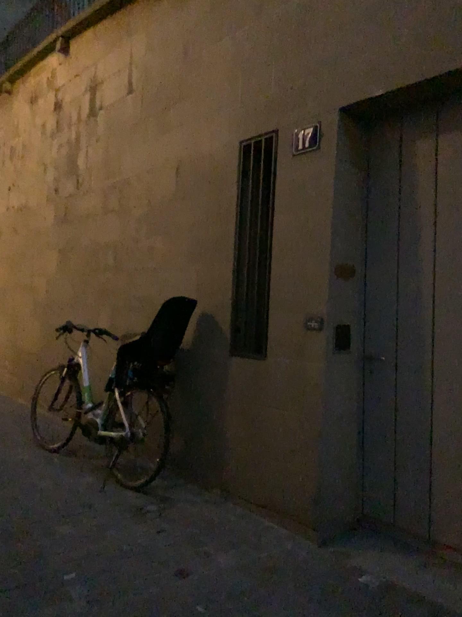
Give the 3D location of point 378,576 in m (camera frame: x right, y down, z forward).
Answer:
(0.70, 1.31, 2.44)

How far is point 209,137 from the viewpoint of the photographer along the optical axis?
364cm

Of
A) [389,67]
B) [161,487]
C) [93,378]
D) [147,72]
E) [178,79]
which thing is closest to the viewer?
[389,67]

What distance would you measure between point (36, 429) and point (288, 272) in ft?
9.60

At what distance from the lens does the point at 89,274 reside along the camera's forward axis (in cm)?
489

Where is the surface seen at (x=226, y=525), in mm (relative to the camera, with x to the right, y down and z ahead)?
(-22, 1269, 2912)

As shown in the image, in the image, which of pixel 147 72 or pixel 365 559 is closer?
pixel 365 559

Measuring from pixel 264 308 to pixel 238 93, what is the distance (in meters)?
1.46

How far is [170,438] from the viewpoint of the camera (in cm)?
341

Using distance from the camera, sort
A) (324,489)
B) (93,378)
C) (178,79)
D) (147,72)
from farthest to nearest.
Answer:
1. (93,378)
2. (147,72)
3. (178,79)
4. (324,489)

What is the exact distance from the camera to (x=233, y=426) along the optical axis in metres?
3.27

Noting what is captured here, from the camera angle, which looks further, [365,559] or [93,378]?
[93,378]

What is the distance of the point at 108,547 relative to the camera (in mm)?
2672

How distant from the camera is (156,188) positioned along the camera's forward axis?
411 centimetres

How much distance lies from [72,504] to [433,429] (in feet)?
7.14

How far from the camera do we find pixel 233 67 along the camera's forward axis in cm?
348

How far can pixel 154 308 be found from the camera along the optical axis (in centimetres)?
410

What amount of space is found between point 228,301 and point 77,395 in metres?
1.52

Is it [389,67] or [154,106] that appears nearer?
[389,67]

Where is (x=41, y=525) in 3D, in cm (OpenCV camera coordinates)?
(-107, 126, 290)

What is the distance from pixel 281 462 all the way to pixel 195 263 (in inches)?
59.8

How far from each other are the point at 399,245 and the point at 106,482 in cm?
244

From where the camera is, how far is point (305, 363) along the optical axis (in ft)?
9.37
